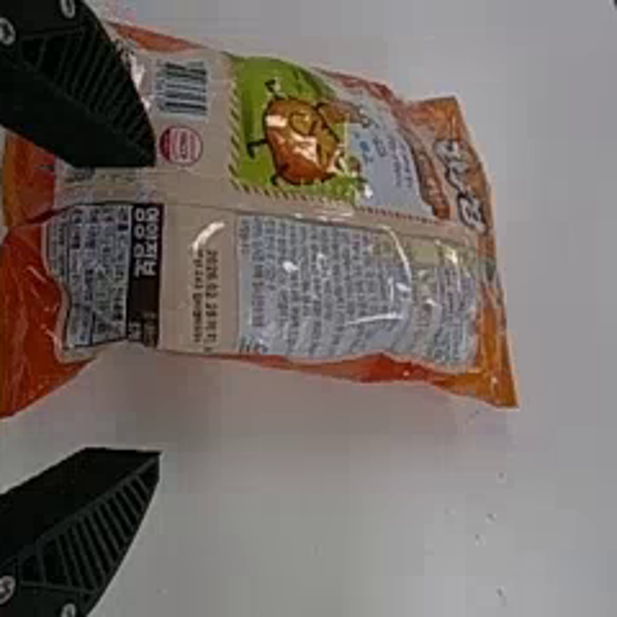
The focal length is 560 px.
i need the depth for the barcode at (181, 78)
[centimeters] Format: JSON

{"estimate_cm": 20.5}

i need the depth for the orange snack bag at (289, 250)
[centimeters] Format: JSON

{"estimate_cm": 20.3}

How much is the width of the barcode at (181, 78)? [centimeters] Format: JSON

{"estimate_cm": 1.8}

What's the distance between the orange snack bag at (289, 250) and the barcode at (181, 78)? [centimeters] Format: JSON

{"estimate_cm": 7.6}

